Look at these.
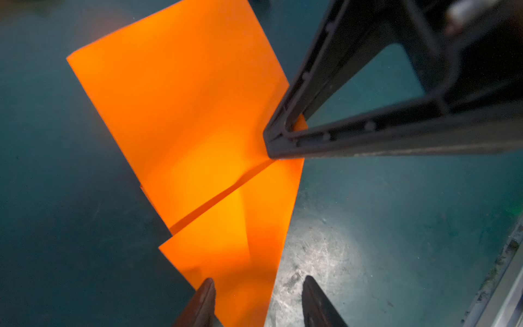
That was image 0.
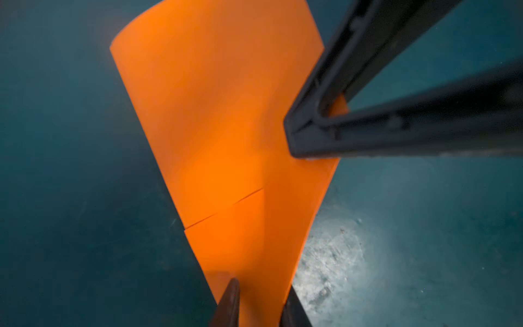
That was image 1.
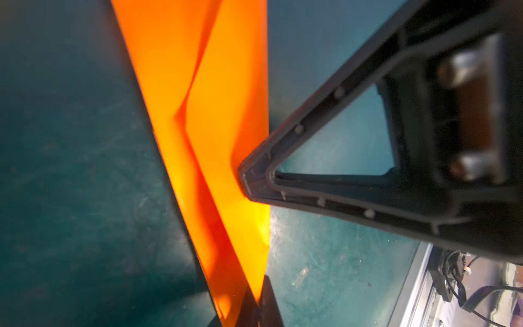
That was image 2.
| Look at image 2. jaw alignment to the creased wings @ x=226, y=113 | 1.4 centimetres to the left; 7.3 centimetres up |
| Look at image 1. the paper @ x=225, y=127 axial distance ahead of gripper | 5.3 centimetres |
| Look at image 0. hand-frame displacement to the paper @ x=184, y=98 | 4.8 centimetres to the left; 7.5 centimetres up; 7.1 centimetres forward |
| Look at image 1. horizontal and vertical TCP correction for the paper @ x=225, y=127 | 1.9 centimetres to the left; 6.1 centimetres up |
